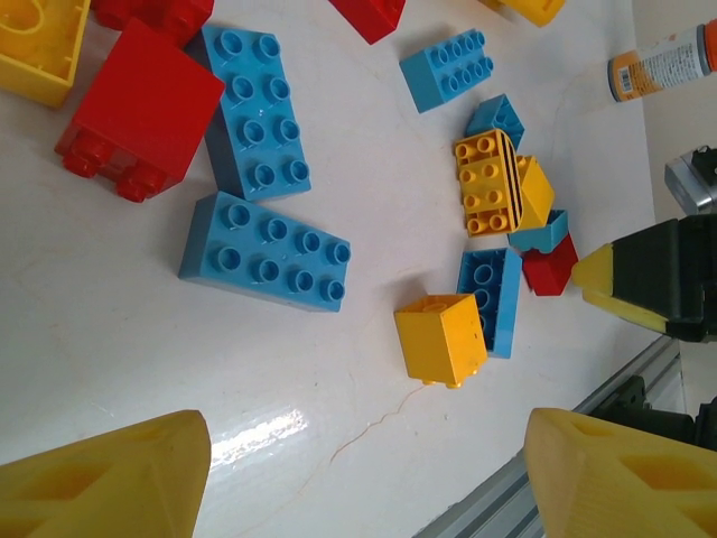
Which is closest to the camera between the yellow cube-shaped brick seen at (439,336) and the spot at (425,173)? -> The yellow cube-shaped brick seen at (439,336).
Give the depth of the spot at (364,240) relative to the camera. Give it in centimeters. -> Roughly 22.7 cm.
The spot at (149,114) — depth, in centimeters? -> Roughly 12.8 cm.
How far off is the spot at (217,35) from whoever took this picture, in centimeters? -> Roughly 15.7 cm.
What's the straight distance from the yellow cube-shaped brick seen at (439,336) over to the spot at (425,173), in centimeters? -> Roughly 10.1 cm.
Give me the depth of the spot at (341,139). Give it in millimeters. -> Roughly 220 mm.
